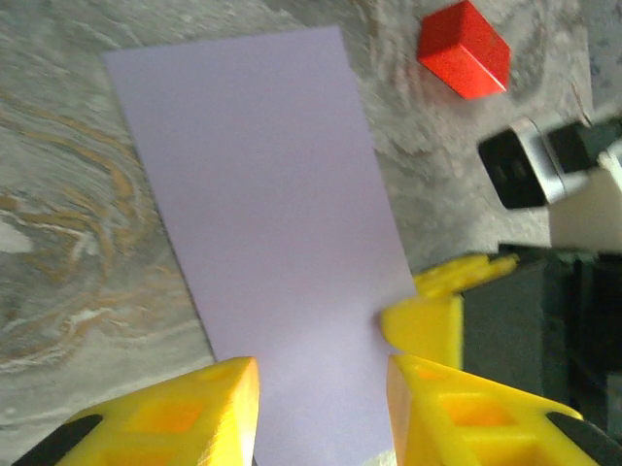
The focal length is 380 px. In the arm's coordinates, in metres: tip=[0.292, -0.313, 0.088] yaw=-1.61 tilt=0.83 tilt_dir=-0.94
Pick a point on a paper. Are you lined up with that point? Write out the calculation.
Paper: pixel (249, 126)
Going straight down, the gripper lands at: (201, 327)
Offset right in the picture ≈ 0.020 m
Offset up in the picture ≈ 0.083 m
Picture right, in the arm's axes = (cos(yaw), sin(yaw)) = (cos(-1.61), sin(-1.61)) = (-0.039, -0.999)
Picture up, in the arm's axes = (-sin(yaw), cos(yaw)) = (0.999, -0.039)
Move = offset right × picture right + offset up × picture up = 0.020 × (-0.039, -0.999) + 0.083 × (0.999, -0.039) = (0.082, -0.023) m
New position = tip + move = (0.292, -0.313) + (0.082, -0.023) = (0.374, -0.336) m
Length of the move = √(0.082² + (-0.023)²) = 0.085 m
Lined up (within 0.02 m)? 0.085 ≥ 0.02, so no
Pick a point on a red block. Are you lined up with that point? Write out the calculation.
Red block: pixel (463, 50)
Going straight down, the gripper lands at: (201, 327)
Offset right in the picture ≈ 0.142 m
Offset up in the picture ≈ 0.143 m
Picture right, in the arm's axes = (cos(yaw), sin(yaw)) = (cos(-1.61), sin(-1.61)) = (-0.039, -0.999)
Picture up, in the arm's axes = (-sin(yaw), cos(yaw)) = (0.999, -0.039)
Move = offset right × picture right + offset up × picture up = 0.142 × (-0.039, -0.999) + 0.143 × (0.999, -0.039) = (0.137, -0.147) m
New position = tip + move = (0.292, -0.313) + (0.137, -0.147) = (0.429, -0.460) m
Length of the move = √(0.137² + (-0.147)²) = 0.201 m
Lined up (within 0.02 m)? 0.201 ≥ 0.02, so no
